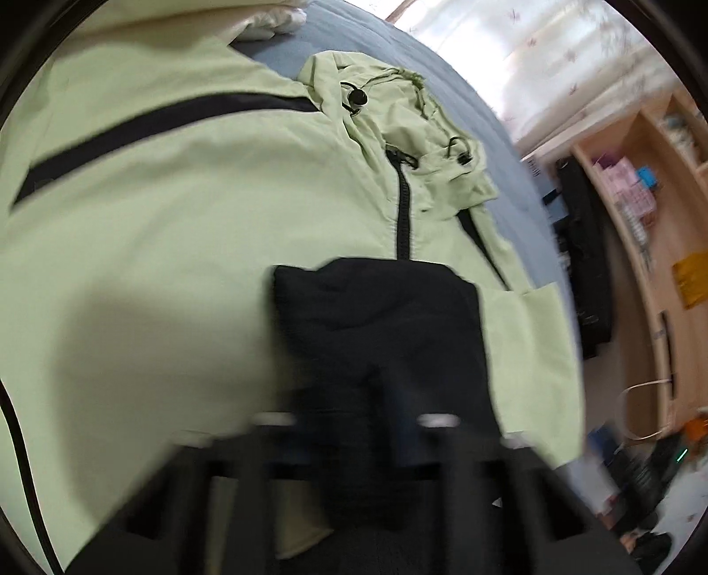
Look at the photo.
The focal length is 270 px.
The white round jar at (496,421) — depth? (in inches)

I can't spot any white round jar.

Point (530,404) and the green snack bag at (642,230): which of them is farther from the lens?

This photo doesn't show any green snack bag.

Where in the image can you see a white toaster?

This photo doesn't show any white toaster.

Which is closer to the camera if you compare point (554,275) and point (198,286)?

point (198,286)

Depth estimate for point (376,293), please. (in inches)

5.8 in

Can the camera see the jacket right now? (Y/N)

Y

